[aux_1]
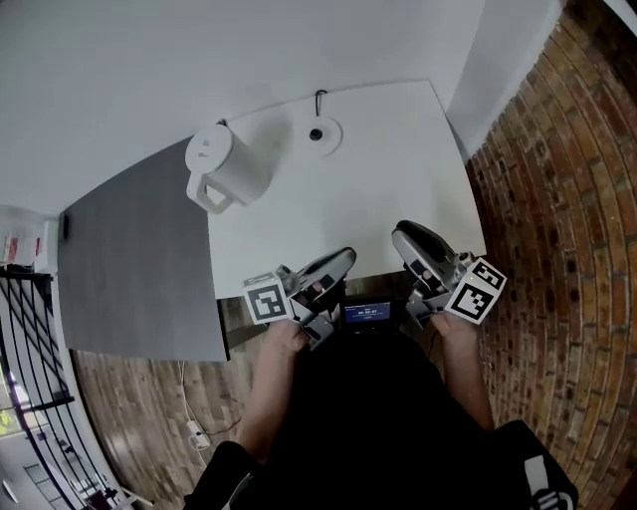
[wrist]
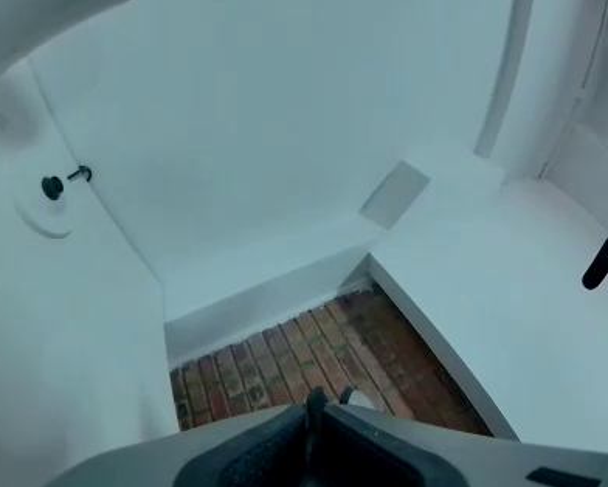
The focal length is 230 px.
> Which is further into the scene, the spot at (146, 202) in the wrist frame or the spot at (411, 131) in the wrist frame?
The spot at (411, 131) in the wrist frame
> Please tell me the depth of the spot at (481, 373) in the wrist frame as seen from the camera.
409 mm
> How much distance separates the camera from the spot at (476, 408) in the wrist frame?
402 mm
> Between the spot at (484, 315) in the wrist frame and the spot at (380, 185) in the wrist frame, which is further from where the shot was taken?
The spot at (380, 185) in the wrist frame
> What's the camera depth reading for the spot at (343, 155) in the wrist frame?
642 mm
